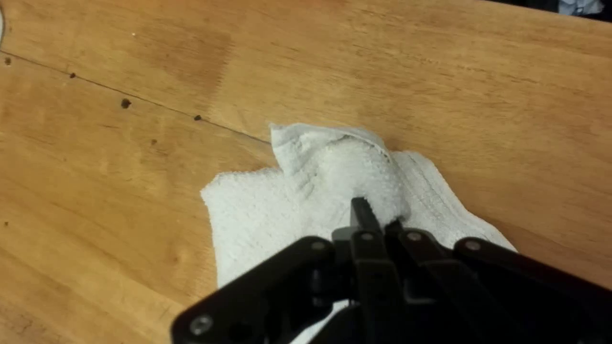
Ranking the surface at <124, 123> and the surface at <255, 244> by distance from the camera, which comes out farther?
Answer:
the surface at <124, 123>
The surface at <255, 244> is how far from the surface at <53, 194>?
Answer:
0.228 m
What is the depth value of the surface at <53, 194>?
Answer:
0.338 m
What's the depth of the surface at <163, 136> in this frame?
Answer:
0.307 m
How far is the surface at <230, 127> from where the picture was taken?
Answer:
0.290 m
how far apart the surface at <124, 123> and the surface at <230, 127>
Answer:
0.108 m
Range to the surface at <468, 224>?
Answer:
0.222 m
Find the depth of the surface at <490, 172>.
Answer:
0.235 m
